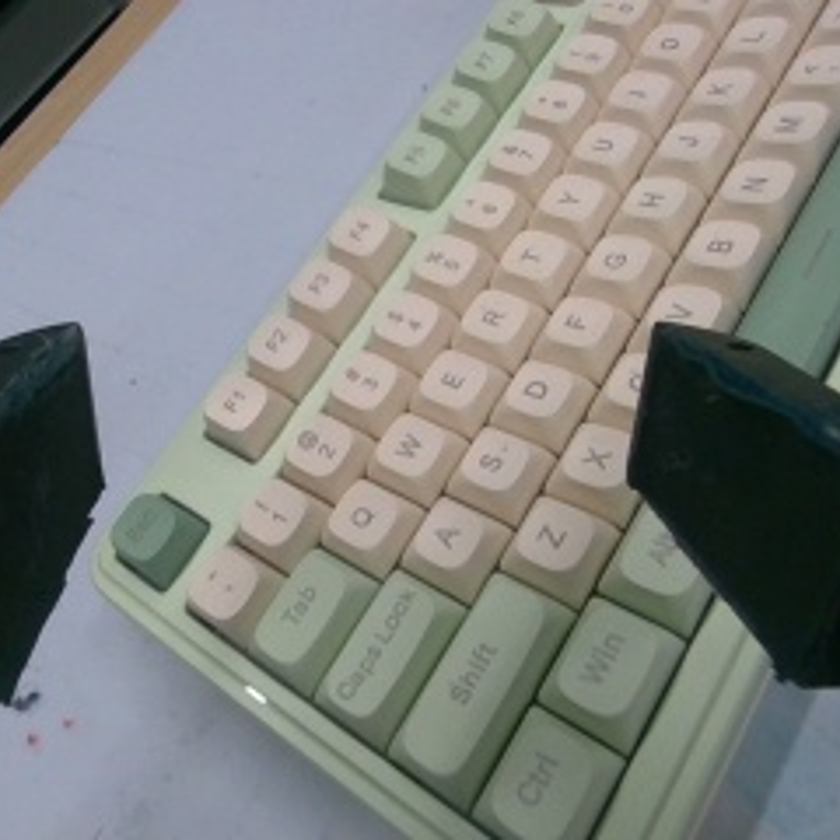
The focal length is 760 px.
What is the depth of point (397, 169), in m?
0.208
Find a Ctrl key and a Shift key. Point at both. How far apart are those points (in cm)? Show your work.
Ctrl key: at (551, 789), depth ≈ 12.6 cm
Shift key: at (463, 722), depth ≈ 13.6 cm
Gap in the image plane ≈ 1.5 cm
Depth gap = 13.6 - 12.6 = 1.0 cm
Distance = √(gap in the image plane² + depth gap²) = √(1.5² + 1.0²) = 1.8 cm
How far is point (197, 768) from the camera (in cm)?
18.5
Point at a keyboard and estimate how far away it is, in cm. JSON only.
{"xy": [715, 166], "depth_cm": 17.8}
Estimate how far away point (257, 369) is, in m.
0.194
